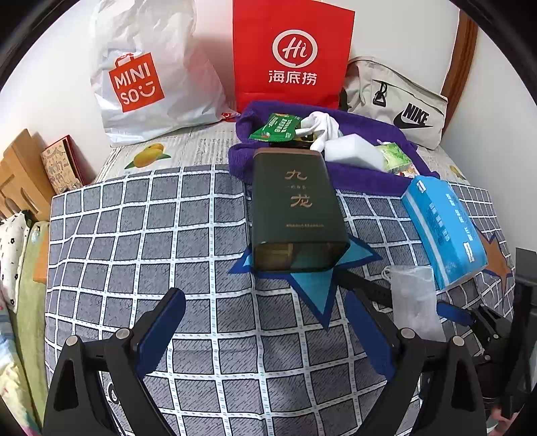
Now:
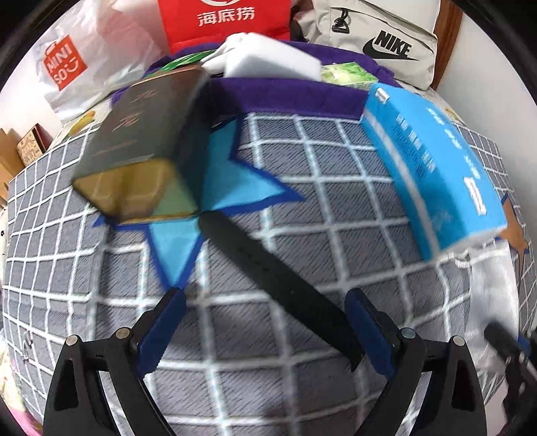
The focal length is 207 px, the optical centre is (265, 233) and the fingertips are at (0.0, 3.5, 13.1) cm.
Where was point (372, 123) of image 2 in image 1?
[410, 202]
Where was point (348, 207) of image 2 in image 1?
[402, 261]
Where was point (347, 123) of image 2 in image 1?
[394, 199]
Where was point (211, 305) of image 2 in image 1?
[347, 323]
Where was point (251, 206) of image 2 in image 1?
[356, 263]
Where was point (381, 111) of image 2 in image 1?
[419, 197]
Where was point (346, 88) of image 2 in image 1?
[398, 177]
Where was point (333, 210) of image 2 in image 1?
[395, 263]
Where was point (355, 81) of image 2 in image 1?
[399, 164]
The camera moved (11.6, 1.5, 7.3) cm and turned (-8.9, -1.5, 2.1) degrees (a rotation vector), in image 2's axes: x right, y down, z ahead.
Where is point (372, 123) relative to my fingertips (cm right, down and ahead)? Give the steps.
In image 1: (410, 202)
Lens distortion: too large to triangulate
Depth ≈ 15.7 cm
Right of the camera ≈ 10.2 cm
Down from the camera ≈ -10.4 cm
Offset = (right, down, depth) - fingertips = (10.2, -10.4, 15.7) - (0.0, 3.5, 13.1) = (10.2, -13.9, 2.6) cm
Is that point where the fingertips would close? no
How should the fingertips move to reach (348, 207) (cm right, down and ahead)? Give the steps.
In image 1: (402, 261)
Lens distortion: too large to triangulate
Depth ≈ 13.8 cm
Right of the camera ≈ 6.0 cm
Down from the camera ≈ -1.8 cm
Offset = (right, down, depth) - fingertips = (6.0, -1.8, 13.8) - (0.0, 3.5, 13.1) = (6.0, -5.3, 0.7) cm
Is that point where the fingertips would close? no
